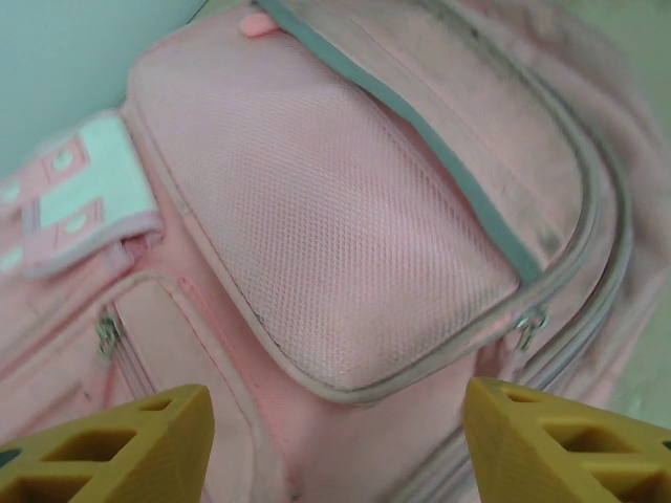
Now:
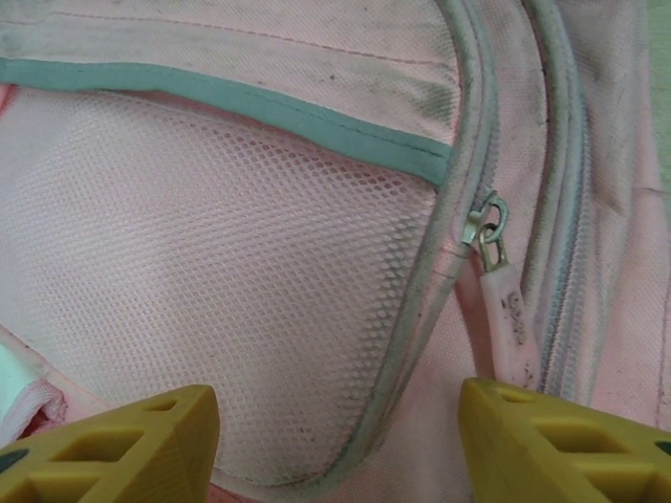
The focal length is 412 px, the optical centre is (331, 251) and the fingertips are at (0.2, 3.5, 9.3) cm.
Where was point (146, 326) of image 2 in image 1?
[288, 235]
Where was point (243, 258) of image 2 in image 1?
[385, 243]
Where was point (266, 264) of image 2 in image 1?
[396, 256]
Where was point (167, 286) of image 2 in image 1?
[321, 223]
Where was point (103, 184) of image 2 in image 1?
[322, 138]
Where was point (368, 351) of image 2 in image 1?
[423, 341]
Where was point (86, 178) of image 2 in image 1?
[312, 126]
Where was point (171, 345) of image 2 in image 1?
[297, 257]
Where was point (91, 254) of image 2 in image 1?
[284, 170]
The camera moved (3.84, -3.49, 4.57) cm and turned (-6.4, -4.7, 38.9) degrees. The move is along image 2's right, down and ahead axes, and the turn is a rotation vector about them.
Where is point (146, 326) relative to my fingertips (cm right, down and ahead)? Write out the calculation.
Match in image 1: (288, 235)
Lens distortion: small
Without the rotation = (288, 235) rotated by (6.4, 4.7, -38.9) degrees = (304, 212)
Parallax in x = 304 - 146 = 158 px
Pixels from centre = 304 - 331 = -27 px
Depth = (focal length * move right - pixels from centre * move ahead) / parallax = (412 * 3.84 - (-27) * 4.57) / 158 = (1582.08 - (-123.39)) / 158 = 1705.47 / 158 = 10.8 cm
Right of the camera = (x - centre x) * depth / focal length = (146 - 331) * 10.8 / 412 = -4.8 cm
Down from the camera = (y - centre y) * depth / focal length = (326 - 251) * 10.8 / 412 = 2.0 cm
Offset = (right, down, depth) - fingertips = (-4.8, 2.0, 10.8) - (0.2, 3.5, 9.3) = (-5.0, -1.5, 1.5) cm
Would closing now pinch that exact spot? no
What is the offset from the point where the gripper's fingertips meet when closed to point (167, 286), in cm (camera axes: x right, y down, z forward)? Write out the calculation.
Match in image 1: (321, 223)
Lens distortion: small
Without the rotation = (321, 223) rotated by (6.4, 4.7, -38.9) degrees = (322, 181)
Parallax in x = 322 - 167 = 155 px
Pixels from centre = 322 - 331 = -9 px
Depth = (focal length * move right - pixels from centre * move ahead) / parallax = (412 * 3.84 - (-9) * 4.57) / 155 = (1582.08 - (-41.13)) / 155 = 1623.21 / 155 = 10.5 cm
Right of the camera = (x - centre x) * depth / focal length = (167 - 331) * 10.5 / 412 = -4.2 cm
Down from the camera = (y - centre y) * depth / focal length = (286 - 251) * 10.5 / 412 = 0.9 cm
Offset = (right, down, depth) - fingertips = (-4.2, 0.9, 10.5) - (0.2, 3.5, 9.3) = (-4.4, -2.6, 1.2) cm
Would closing now pinch that exact spot? no
